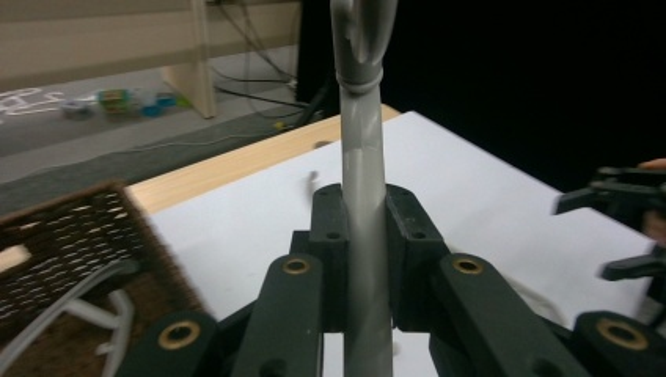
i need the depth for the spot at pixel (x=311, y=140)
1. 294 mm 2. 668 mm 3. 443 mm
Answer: 2
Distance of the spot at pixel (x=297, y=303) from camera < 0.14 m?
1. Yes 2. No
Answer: 1
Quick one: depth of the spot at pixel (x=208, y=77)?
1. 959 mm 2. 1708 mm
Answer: 2
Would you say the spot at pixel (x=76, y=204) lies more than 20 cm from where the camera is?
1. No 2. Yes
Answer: 2
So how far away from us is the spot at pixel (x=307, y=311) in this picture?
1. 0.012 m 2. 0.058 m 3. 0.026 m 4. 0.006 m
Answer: 2
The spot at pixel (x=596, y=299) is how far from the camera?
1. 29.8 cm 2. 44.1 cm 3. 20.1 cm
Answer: 2
